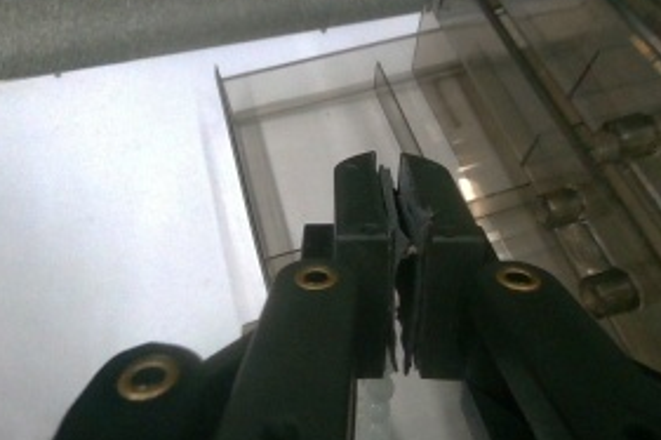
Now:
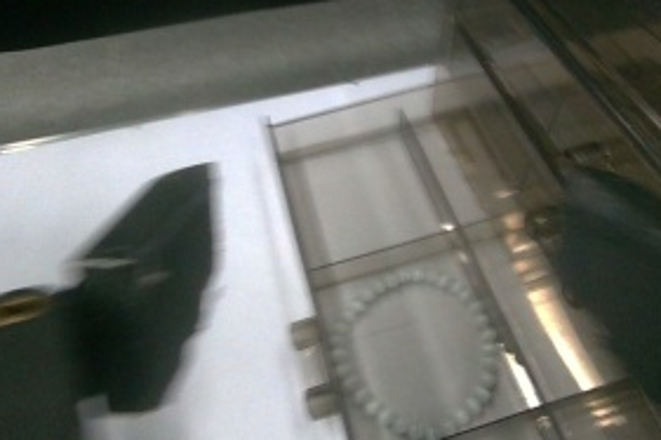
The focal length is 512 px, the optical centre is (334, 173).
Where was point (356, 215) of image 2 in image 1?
[322, 188]
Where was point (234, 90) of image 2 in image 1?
[188, 38]
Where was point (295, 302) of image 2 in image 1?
[248, 294]
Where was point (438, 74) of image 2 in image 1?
[423, 22]
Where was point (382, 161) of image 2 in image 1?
[353, 124]
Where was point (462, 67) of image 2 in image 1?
[454, 13]
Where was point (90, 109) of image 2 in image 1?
[28, 54]
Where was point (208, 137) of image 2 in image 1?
[148, 90]
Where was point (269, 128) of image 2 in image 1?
[221, 81]
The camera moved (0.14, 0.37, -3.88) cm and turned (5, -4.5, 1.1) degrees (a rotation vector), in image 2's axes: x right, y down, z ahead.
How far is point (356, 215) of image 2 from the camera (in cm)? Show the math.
Same point in image 1: (322, 188)
Lens distortion: small
Without the rotation = (322, 188) rotated by (-5, 4.5, -1.1) degrees = (363, 233)
Disparity in y = 233 - 215 = 18 px
Pixels from centre = 233 - 173 = 60 px
Depth = (focal length * move down - pixels from centre * move ahead) / disparity = (512 * 0.37 - 60 * (-3.88)) / 18 = (189.44 - (-232.8)) / 18 = 422.24 / 18 = 23.5 cm
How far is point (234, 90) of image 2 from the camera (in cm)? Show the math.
Same point in image 1: (188, 38)
Lens distortion: small
Without the rotation = (188, 38) rotated by (-5, 4.5, -1.1) degrees = (231, 89)
Disparity in x = 231 - 234 = -3 px, too small to triangulate
Depth by eye ~ 114.3 cm
